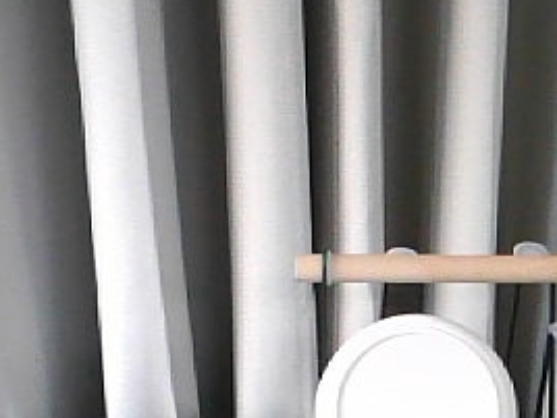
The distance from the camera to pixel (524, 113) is 62.4cm.
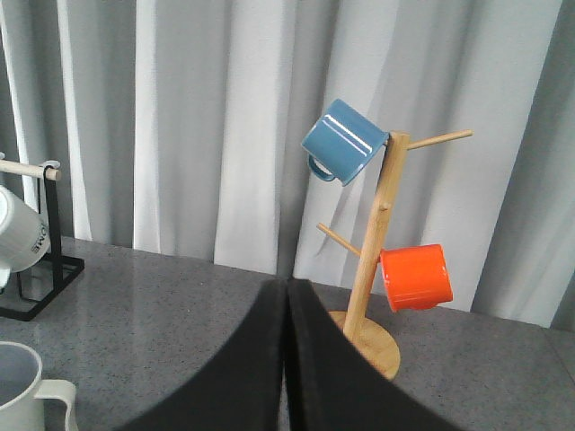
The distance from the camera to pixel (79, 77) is 62.4cm.
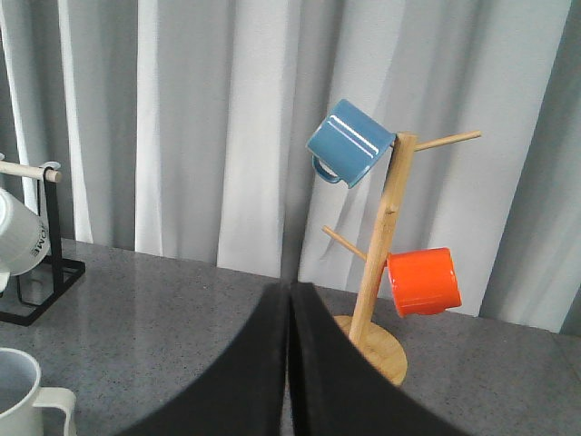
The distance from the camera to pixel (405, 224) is 67.7cm.
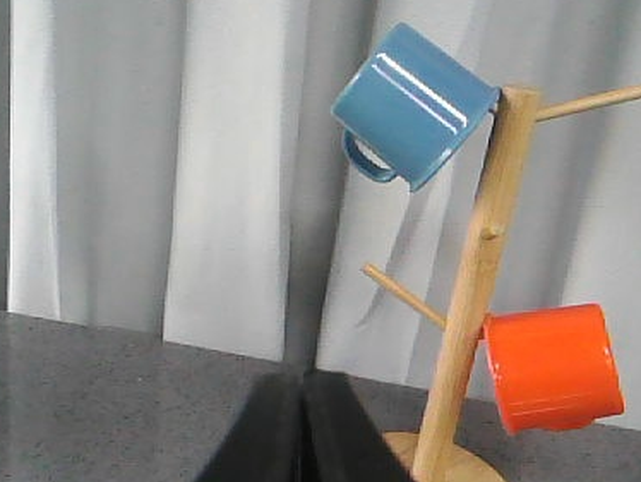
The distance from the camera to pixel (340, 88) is 64.1cm.
